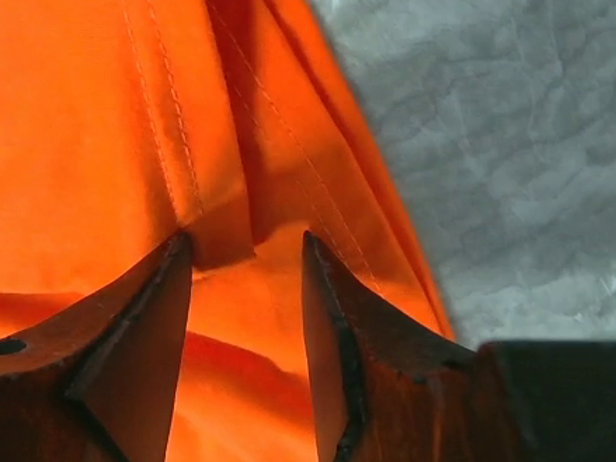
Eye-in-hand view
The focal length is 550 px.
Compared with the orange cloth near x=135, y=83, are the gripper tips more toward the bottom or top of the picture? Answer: The gripper tips are closer to the bottom edge than the orange cloth near x=135, y=83.
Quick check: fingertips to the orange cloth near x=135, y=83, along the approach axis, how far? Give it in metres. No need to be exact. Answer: About 0.02 m.
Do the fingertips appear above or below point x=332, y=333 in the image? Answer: The fingertips appear above point x=332, y=333 in the image.
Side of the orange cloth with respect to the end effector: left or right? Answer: Left, that's it.
